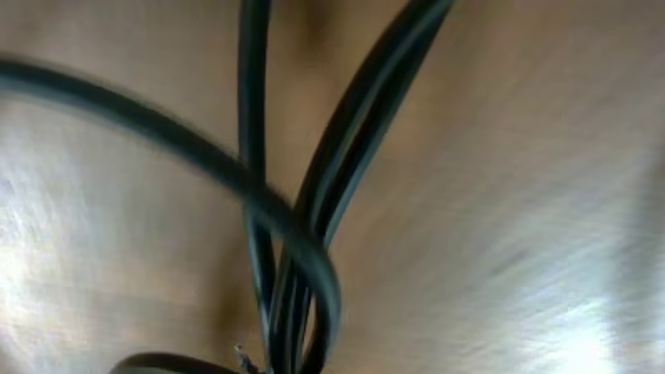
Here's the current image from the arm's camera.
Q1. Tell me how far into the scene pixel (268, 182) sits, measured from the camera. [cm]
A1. 9.3 cm

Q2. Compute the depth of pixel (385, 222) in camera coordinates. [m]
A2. 0.097 m

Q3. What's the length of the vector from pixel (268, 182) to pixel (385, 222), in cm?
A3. 2.2 cm

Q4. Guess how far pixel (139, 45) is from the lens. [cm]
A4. 8.7 cm

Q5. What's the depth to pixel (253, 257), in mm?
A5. 95 mm

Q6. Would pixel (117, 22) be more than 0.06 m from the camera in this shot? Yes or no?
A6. yes

